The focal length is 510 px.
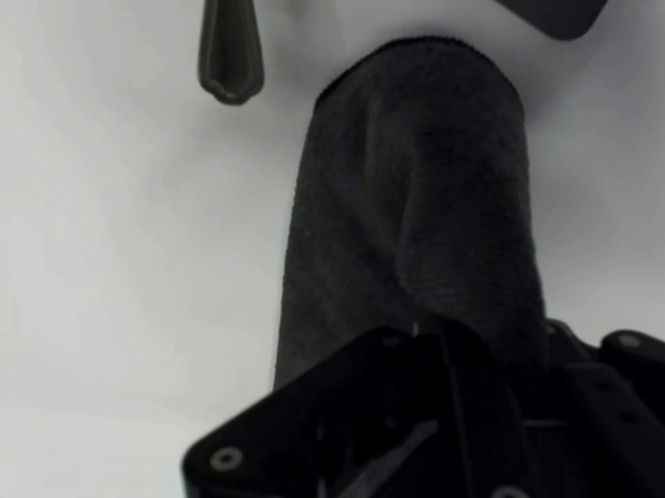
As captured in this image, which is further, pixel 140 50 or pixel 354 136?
pixel 140 50

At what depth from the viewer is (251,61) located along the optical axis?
153mm

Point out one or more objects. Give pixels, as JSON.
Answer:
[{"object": "dark towel", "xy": [404, 201]}]

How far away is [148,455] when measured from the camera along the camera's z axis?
0.260 meters

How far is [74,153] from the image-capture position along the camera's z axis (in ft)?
0.704

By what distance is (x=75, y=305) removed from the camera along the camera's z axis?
0.771 ft

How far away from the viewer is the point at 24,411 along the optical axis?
0.251 meters

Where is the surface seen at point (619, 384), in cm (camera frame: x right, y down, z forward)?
(5.5, 2.6, 9.3)

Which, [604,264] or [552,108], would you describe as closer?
[552,108]

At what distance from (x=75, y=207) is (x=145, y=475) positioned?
0.138m

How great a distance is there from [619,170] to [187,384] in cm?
22.4

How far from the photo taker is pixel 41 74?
0.206 meters

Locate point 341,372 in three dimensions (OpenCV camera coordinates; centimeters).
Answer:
(0.2, 2.6, 10.8)

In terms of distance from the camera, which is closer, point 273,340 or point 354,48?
point 354,48

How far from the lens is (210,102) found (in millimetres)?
209

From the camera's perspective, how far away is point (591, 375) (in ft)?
0.316

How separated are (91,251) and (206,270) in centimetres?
4.8

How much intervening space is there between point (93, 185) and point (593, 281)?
0.749 ft
